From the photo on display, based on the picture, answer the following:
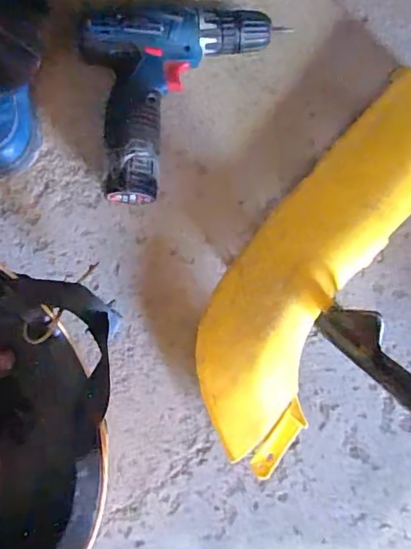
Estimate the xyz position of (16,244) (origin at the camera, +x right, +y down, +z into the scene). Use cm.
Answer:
(-17.9, -3.0, 46.0)

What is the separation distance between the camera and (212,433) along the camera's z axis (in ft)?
1.52

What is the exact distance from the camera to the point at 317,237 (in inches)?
18.31

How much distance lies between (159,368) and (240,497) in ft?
0.44

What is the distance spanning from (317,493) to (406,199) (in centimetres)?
28.1

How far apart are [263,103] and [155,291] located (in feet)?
0.74

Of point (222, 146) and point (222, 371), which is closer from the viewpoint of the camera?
point (222, 371)

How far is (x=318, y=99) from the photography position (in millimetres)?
508

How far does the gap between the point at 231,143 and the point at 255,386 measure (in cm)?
23.7

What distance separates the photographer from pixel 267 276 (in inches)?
18.15

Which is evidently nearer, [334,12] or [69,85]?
[69,85]

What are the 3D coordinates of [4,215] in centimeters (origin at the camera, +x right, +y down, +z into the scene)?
(-19.3, -5.8, 46.2)

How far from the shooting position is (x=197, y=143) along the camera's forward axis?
1.623ft

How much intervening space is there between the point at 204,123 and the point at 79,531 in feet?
1.21

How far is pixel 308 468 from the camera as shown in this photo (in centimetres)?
47.2

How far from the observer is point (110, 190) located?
1.435 ft

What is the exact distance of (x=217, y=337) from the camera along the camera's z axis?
0.45 meters

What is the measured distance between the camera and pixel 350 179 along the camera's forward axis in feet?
1.57

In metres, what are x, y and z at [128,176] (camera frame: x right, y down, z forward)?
(-0.068, -0.087, 0.425)

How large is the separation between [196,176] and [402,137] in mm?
206
